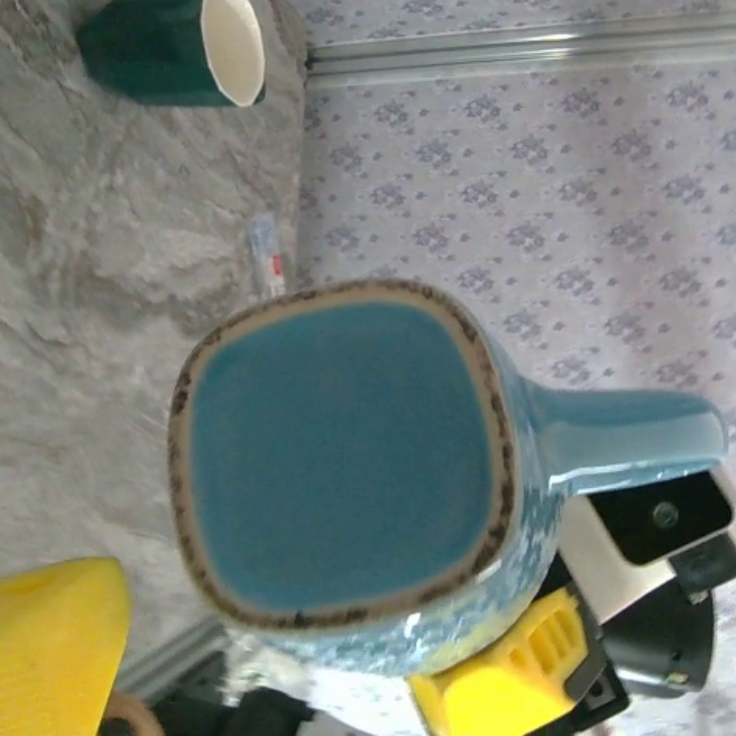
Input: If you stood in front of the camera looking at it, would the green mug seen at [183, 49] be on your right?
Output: Yes
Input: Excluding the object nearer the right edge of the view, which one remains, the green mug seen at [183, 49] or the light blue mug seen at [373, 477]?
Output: The green mug
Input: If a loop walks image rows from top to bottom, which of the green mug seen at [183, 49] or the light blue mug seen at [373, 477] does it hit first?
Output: The green mug
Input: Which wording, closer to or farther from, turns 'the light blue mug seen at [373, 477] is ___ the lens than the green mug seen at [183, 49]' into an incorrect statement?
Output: Farther from
